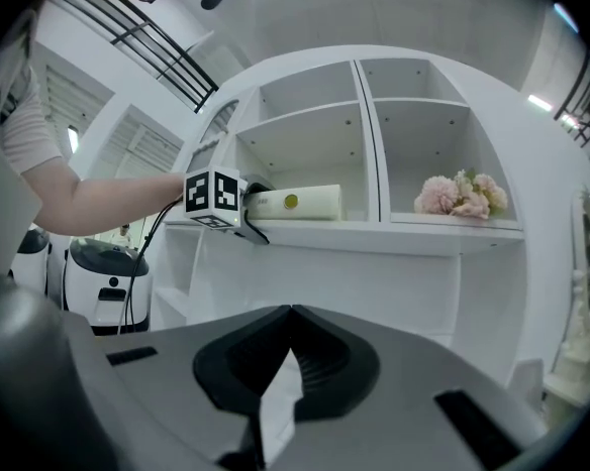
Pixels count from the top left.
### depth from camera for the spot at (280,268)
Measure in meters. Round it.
About 0.51 m

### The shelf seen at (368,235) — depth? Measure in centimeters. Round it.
About 25 cm

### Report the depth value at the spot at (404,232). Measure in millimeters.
About 198 mm

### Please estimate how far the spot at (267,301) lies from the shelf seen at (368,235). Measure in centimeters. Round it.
About 41 cm

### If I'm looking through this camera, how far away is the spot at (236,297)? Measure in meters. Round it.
About 0.48 m

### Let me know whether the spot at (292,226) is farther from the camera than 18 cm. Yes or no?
Yes

